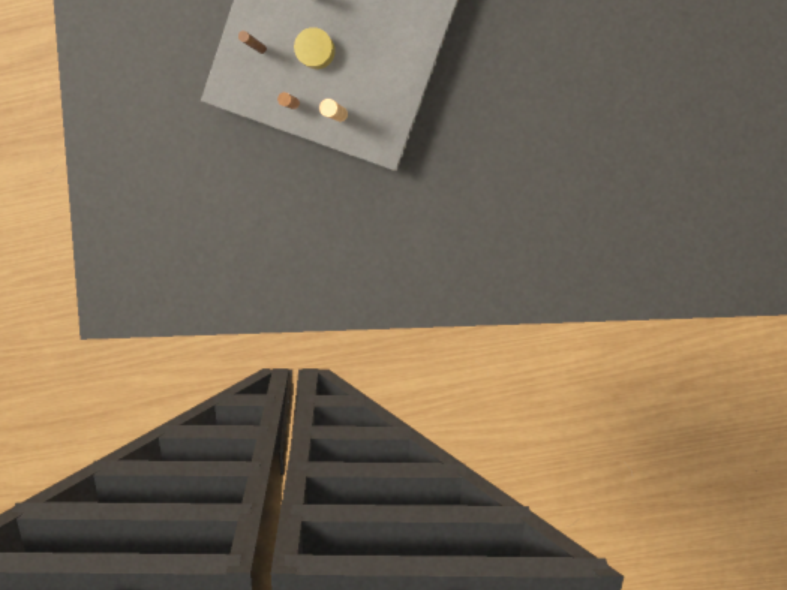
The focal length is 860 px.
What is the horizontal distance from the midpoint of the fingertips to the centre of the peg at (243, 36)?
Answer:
4.1 inches
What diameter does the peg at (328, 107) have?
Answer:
0.3 inches
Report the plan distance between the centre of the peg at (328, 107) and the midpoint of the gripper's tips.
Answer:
2.3 inches
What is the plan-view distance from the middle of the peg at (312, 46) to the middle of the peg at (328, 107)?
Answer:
1.3 inches
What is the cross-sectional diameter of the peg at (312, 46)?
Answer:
0.7 inches
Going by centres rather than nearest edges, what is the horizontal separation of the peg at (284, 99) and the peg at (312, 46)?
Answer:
1.1 inches
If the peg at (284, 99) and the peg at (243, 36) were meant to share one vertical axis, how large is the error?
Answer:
1.2 inches
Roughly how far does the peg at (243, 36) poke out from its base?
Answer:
1.8 inches
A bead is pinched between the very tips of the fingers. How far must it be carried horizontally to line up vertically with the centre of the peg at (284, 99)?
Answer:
2.9 inches
